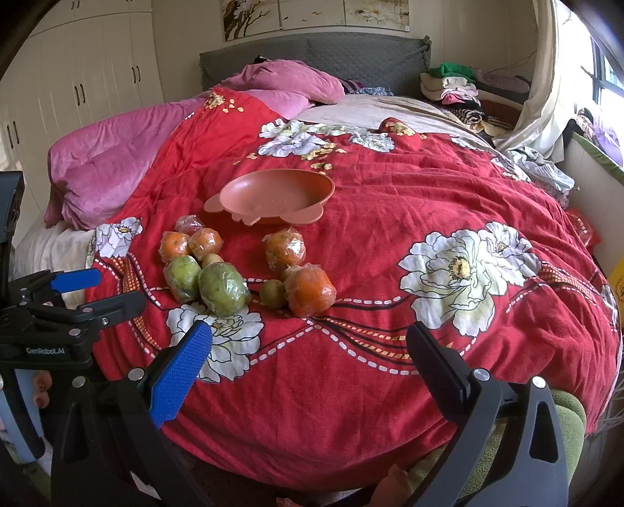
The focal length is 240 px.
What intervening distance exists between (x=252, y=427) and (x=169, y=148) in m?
0.524

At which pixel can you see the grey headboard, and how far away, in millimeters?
(312,55), 1521 millimeters

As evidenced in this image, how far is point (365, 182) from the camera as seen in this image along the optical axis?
1.134 ft

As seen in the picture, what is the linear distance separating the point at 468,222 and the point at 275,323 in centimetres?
24.4

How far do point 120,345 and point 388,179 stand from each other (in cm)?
41.7

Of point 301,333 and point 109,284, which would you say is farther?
point 109,284

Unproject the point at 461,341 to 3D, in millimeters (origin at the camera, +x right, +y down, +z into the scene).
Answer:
(120, 67, 153)

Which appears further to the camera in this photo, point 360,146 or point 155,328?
point 360,146

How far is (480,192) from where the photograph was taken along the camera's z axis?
294mm

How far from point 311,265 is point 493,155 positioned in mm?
586

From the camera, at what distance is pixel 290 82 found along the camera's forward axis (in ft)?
2.755

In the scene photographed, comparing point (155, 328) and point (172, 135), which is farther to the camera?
point (172, 135)

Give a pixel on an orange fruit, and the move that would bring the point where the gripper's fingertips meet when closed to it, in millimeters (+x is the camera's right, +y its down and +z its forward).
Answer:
(310, 289), offset (0, -11, 55)

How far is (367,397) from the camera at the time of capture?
149mm

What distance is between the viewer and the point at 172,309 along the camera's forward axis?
0.672ft

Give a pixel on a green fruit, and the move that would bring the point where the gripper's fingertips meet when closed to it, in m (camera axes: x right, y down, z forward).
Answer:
(223, 288), offset (-0.076, -0.009, 0.071)

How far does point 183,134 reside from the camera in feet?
1.436

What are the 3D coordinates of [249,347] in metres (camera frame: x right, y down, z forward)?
(-0.048, 0.072, 0.177)

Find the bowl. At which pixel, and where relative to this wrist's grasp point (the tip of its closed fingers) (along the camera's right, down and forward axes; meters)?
(273, 195), offset (-0.053, -0.125, 0.206)

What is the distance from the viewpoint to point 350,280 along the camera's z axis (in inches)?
8.49

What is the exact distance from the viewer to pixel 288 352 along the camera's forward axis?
17.2 centimetres
